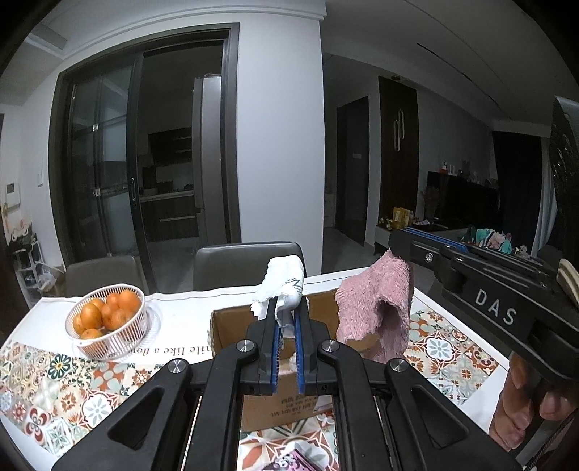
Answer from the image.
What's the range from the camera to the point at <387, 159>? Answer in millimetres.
about 2310 mm
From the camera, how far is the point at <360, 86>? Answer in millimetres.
about 2330 mm
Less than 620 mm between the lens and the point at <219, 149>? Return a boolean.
false
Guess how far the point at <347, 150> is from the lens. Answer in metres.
about 3.063 m
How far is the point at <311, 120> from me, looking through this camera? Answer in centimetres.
about 129.6 cm
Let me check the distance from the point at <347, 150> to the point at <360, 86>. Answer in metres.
about 1.029 m
